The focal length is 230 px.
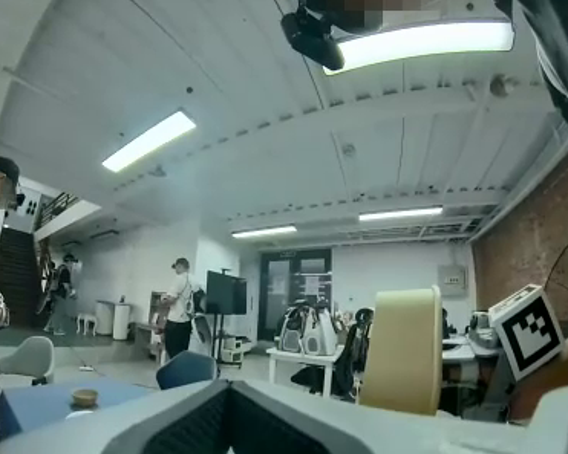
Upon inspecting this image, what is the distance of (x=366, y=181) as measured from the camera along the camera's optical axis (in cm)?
324.5

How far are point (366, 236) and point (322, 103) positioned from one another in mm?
3394

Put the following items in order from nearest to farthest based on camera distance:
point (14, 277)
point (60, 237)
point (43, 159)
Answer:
1. point (43, 159)
2. point (14, 277)
3. point (60, 237)

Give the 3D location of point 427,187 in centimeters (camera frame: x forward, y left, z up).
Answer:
(328.7, -208.7, 61.5)

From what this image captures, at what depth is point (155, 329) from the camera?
297.6 centimetres

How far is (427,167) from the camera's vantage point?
112.01 inches

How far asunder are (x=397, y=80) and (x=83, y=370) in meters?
4.695

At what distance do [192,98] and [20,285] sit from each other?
545.7 cm

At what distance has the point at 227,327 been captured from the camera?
13.142ft

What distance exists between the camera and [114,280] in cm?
395.9

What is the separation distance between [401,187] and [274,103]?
88.74 inches

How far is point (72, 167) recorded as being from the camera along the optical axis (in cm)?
237.5

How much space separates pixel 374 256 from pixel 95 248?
255.94 inches

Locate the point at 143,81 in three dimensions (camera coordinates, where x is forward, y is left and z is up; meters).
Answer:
(1.582, 1.080, 1.273)

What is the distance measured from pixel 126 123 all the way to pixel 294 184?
7.377ft

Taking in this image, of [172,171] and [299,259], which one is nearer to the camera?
[172,171]

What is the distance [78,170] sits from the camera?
246.3cm

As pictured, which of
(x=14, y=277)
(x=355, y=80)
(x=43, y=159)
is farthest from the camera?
(x=14, y=277)

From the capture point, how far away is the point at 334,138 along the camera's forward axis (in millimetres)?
2469

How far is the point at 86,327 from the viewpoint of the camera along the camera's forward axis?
9.839 ft

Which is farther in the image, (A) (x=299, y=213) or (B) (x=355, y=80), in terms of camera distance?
(A) (x=299, y=213)

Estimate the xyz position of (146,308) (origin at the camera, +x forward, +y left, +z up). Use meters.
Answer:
(3.546, 2.500, -1.460)

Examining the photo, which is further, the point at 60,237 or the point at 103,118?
the point at 60,237
